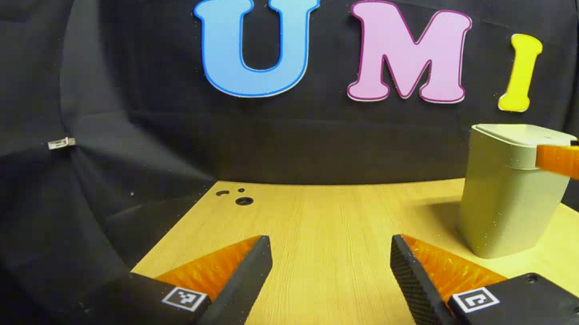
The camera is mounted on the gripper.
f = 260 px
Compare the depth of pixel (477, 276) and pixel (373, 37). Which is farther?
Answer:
pixel (373, 37)
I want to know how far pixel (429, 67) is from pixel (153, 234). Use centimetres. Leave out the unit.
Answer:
106.6
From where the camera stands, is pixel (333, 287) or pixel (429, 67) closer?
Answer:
pixel (333, 287)
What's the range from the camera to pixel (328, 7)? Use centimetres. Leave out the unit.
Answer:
54.0
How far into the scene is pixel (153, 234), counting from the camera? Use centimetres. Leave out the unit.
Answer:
77.9
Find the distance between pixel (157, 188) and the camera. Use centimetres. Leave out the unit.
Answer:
82.0
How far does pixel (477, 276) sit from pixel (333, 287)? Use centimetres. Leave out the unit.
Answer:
37.3
